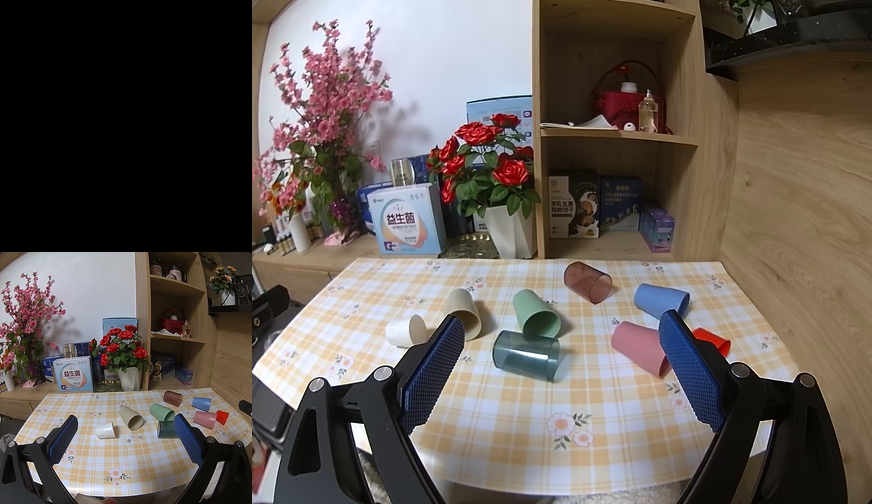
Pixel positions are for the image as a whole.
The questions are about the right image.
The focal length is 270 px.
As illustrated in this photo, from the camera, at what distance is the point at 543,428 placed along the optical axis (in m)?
0.311

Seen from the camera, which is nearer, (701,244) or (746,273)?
(746,273)

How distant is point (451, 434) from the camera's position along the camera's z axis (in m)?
0.288

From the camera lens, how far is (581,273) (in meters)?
0.583

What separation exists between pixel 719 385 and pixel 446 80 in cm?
117.3

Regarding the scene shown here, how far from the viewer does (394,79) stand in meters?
0.807

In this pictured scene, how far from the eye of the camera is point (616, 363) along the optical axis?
421 millimetres

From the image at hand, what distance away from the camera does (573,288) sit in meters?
0.596

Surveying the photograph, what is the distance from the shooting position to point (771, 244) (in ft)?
1.552

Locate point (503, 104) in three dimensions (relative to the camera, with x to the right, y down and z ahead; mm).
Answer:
(-205, -512, 811)

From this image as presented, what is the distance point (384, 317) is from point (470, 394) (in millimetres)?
315

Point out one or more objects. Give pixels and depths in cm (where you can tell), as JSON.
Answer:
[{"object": "teal cup", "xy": [526, 355], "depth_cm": 37.1}, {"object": "wooden wall", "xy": [822, 221]}]

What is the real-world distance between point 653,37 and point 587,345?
95.8cm

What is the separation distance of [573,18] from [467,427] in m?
0.984

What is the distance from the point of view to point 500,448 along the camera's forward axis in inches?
10.93

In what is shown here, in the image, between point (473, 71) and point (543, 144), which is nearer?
point (543, 144)

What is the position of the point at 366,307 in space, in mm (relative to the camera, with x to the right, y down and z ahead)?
(-485, 141, 523)

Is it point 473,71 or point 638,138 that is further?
point 473,71
